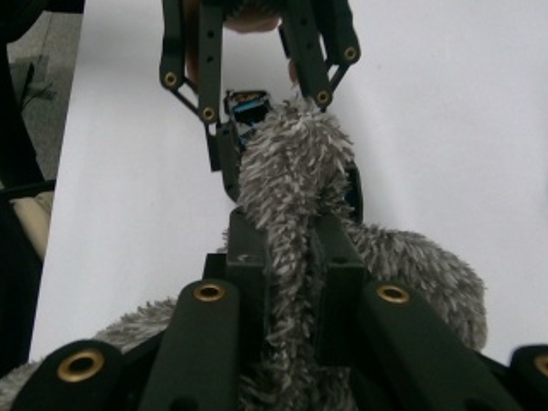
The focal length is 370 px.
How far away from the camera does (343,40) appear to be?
168mm

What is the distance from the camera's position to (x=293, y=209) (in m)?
0.09

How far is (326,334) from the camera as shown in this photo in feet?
0.26

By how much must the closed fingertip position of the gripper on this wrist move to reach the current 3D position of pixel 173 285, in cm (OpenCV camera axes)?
(-5.8, 4.0, 10.1)

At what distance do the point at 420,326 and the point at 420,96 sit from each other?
0.28 metres

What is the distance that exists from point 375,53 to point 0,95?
40.6cm

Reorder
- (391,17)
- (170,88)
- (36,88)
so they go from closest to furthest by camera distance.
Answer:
(170,88)
(391,17)
(36,88)

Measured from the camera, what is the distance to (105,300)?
20.7 cm

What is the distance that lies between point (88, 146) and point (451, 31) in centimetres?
32.8

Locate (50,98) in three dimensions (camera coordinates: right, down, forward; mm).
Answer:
(-769, -369, 1211)

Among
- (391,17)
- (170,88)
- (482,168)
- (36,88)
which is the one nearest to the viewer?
(170,88)

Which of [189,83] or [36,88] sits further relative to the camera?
[36,88]

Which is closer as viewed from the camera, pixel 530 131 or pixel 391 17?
pixel 530 131

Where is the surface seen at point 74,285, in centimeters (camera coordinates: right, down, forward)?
(-11.8, 4.7, 21.1)

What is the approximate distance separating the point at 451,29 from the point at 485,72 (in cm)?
5.9

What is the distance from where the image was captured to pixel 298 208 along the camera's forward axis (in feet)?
0.30

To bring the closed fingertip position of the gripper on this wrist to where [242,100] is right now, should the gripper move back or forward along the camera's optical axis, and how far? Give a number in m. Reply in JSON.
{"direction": "forward", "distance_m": 0.070}

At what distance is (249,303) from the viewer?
0.08 metres

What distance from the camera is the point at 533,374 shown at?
5.6 cm

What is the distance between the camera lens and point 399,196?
254 millimetres

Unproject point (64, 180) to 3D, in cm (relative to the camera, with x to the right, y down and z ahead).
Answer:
(-14.6, -1.7, 24.7)

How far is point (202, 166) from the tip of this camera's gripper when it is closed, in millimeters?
157

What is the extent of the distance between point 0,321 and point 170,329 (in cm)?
28.6

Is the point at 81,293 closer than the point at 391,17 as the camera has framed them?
Yes

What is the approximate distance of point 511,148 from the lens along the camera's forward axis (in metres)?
0.28

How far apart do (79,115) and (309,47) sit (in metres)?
0.20

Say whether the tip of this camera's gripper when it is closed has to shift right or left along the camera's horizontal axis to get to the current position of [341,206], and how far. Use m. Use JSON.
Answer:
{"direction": "right", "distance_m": 0.020}
